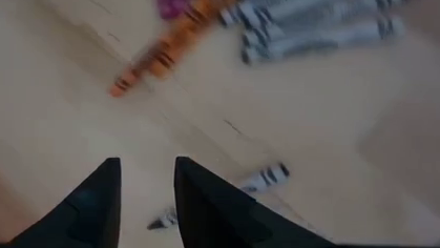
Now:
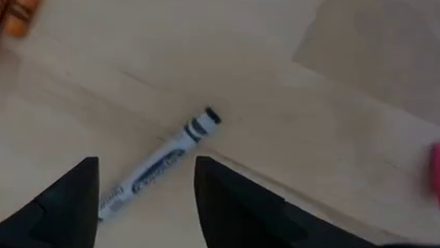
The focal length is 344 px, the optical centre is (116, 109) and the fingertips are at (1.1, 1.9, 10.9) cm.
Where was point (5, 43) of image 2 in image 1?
[146, 78]
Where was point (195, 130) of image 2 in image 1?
[269, 177]
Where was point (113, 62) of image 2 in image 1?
[221, 113]
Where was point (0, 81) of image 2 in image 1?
[136, 105]
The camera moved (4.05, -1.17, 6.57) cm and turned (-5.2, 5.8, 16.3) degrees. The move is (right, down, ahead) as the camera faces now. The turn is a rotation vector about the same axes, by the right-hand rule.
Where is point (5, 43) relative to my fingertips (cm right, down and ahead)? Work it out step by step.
Same point in image 1: (146, 78)
Lens distortion: small
Corrected for the turn = (146, 78) rotated by (5.2, -5.8, -16.3) degrees = (97, 44)
Disparity in x = 97 − 5 = 92 px
Pixels from centre = 97 − 116 = -19 px
Depth = (focal length × move right − pixels from centre × move ahead) ÷ disparity = (344 × 4.05 − (-19) × 6.57) ÷ 92 = (1393.2 − (-124.83)) ÷ 92 = 1518.03 ÷ 92 = 16.5 cm
Right of the camera = (x − centre x) × depth ÷ focal length = (5 − 116) × 16.5 ÷ 344 = -5.3 cm
Down from the camera = (y − centre y) × depth ÷ focal length = (43 − 109) × 16.5 ÷ 344 = -3.2 cm
From the fingertips = (right, down, depth) − fingertips = (-5.3, -3.2, 16.5) − (1.1, 1.9, 10.9) = (-6.4, -5.1, 5.6) cm
If I closed now, would that point be between the fingertips? no
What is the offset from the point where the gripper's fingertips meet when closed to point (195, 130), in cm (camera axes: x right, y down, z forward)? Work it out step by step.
Same point in image 1: (269, 177)
Lens distortion: small
Corrected for the turn = (269, 177) rotated by (5.2, -5.8, -16.3) degrees = (236, 105)
Disparity in x = 236 − 195 = 41 px
Pixels from centre = 236 − 116 = 120 px
Depth = (focal length × move right − pixels from centre × move ahead) ÷ disparity = (344 × 4.05 − 120 × 6.57) ÷ 41 = (1393.2 − 788.4) ÷ 41 = 604.8 ÷ 41 = 14.8 cm
Right of the camera = (x − centre x) × depth ÷ focal length = (195 − 116) × 14.8 ÷ 344 = 3.4 cm
Down from the camera = (y − centre y) × depth ÷ focal length = (130 − 109) × 14.8 ÷ 344 = 0.9 cm
From the fingertips = (right, down, depth) − fingertips = (3.4, 0.9, 14.8) − (1.1, 1.9, 10.9) = (2.3, -1.0, 3.9) cm
If I closed now, would that point be between the fingertips? no
